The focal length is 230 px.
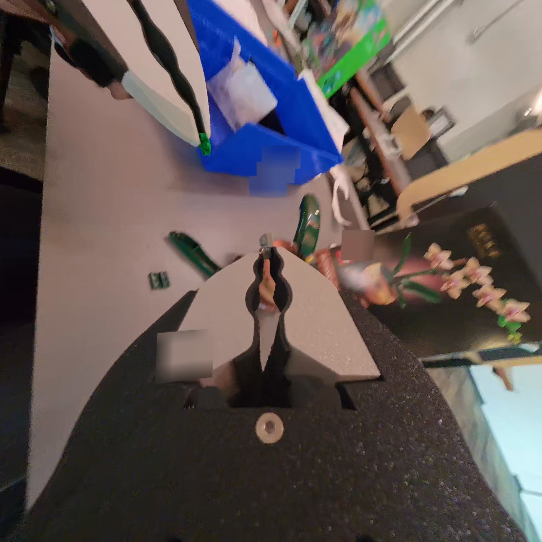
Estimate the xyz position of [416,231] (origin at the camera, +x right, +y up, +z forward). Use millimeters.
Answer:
(221, 61, 346)

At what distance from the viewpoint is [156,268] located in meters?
0.23

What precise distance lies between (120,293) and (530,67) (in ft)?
19.11

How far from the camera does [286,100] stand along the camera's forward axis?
0.51m

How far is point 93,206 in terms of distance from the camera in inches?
8.31

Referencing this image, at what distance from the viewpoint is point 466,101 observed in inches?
149.36

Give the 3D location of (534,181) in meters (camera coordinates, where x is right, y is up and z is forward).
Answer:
(0.400, 0.136, 0.345)

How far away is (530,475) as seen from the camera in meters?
3.18

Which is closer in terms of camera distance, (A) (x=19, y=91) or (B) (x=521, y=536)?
(B) (x=521, y=536)

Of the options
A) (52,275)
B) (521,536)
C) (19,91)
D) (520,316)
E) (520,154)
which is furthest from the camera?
(19,91)

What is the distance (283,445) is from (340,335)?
3.8cm

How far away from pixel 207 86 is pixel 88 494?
0.51 m

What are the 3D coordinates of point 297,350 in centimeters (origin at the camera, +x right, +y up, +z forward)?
(0.8, -2.4, 7.0)

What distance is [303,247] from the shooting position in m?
0.26

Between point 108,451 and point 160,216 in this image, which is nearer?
point 108,451

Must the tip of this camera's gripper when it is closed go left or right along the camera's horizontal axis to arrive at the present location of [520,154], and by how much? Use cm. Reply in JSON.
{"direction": "right", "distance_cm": 39.7}

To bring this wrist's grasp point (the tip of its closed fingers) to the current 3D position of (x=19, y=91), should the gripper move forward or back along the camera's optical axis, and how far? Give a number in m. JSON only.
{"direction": "forward", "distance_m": 0.684}

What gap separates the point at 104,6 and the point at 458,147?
5.88 m

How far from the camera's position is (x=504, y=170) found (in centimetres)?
36.8

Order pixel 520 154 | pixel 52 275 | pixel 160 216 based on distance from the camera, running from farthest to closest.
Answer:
pixel 520 154 > pixel 160 216 > pixel 52 275

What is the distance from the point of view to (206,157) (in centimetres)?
30.1

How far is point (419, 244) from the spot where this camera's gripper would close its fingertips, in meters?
0.30

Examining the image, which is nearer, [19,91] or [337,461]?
[337,461]

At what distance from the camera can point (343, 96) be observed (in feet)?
6.96

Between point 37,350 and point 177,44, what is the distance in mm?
230

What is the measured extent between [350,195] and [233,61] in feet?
1.68

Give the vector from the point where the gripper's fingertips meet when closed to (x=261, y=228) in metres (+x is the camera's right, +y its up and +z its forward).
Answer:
(-0.013, 0.058, 0.227)
